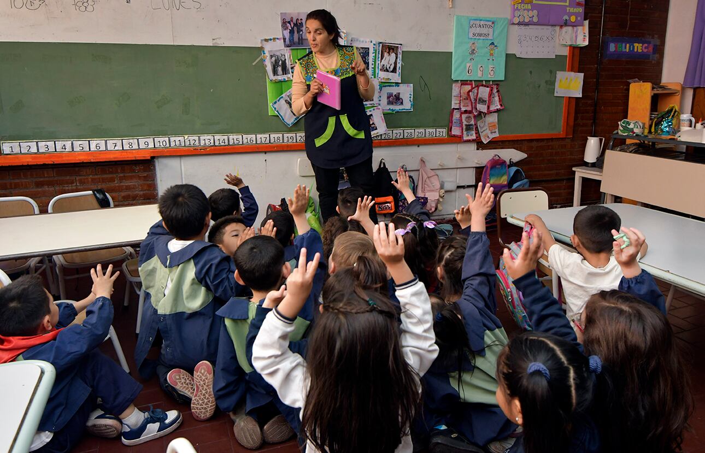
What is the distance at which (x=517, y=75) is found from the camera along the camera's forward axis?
17.1 ft

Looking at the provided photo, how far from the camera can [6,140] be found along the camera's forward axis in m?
3.81

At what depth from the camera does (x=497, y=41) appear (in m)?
5.03

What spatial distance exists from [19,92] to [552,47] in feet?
15.4

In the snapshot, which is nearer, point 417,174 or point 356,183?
point 356,183

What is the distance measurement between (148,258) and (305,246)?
2.42 ft

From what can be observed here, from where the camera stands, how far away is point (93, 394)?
198cm

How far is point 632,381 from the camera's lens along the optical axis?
50.9 inches

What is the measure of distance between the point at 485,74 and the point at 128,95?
319 cm

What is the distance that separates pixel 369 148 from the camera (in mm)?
3971

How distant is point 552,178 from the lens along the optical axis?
566 centimetres

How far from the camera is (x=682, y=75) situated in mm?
5824

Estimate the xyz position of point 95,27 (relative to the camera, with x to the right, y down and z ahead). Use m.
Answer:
(-1.86, -1.45, 3.85)

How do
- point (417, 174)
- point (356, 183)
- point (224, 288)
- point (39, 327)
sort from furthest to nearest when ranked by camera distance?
point (417, 174), point (356, 183), point (224, 288), point (39, 327)

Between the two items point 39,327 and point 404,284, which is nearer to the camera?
point 404,284

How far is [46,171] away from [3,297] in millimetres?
2606

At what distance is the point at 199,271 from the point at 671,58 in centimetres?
586

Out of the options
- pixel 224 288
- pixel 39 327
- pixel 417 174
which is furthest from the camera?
pixel 417 174

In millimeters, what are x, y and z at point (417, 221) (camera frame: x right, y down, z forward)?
(295, -22, 2396)

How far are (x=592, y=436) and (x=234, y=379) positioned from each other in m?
1.33

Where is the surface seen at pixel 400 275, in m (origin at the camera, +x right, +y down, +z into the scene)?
(0.13, 0.13, 1.42)

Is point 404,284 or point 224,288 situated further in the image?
point 224,288

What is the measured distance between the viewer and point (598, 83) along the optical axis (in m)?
5.57
